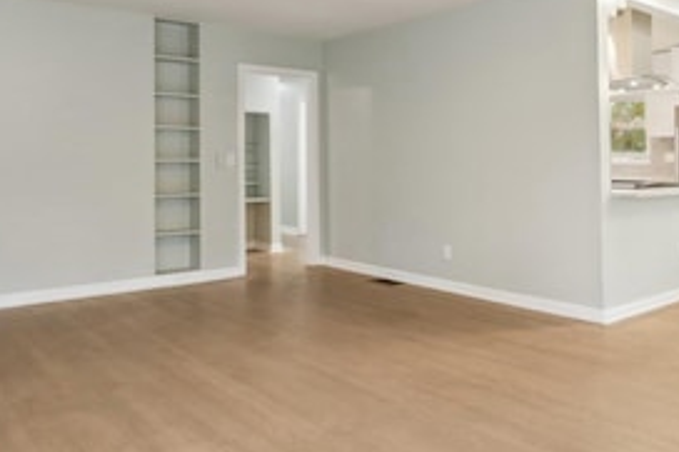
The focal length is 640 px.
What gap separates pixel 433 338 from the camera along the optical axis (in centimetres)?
444

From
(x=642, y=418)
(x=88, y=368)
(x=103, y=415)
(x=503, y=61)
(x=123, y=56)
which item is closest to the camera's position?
(x=642, y=418)

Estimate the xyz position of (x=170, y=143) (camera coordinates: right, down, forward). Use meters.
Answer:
(-1.64, -0.88, 6.89)

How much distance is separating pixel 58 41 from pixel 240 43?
1694mm

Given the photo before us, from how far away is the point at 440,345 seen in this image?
14.0 ft

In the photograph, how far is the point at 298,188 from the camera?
10348 millimetres

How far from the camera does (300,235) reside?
401 inches

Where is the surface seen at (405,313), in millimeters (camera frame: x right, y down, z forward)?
(570, 671, 5187)

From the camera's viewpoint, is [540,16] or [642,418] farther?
[540,16]

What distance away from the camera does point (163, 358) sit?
434cm

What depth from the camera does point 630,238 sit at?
15.3 feet

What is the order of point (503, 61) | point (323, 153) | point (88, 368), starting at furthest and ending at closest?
point (323, 153), point (503, 61), point (88, 368)

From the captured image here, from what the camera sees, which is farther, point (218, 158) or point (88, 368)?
point (218, 158)

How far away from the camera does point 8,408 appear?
11.9 feet

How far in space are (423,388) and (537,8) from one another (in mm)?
3072

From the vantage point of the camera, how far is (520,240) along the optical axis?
513 centimetres

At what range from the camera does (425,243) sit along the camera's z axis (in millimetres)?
6179

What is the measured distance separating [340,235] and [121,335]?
2.99 meters

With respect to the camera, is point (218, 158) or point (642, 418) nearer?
point (642, 418)

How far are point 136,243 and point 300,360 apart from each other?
2.98m

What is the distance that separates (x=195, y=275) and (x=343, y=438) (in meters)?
4.16

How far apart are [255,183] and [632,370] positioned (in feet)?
22.7

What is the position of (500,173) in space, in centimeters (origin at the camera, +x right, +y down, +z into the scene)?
(139, -45, 526)
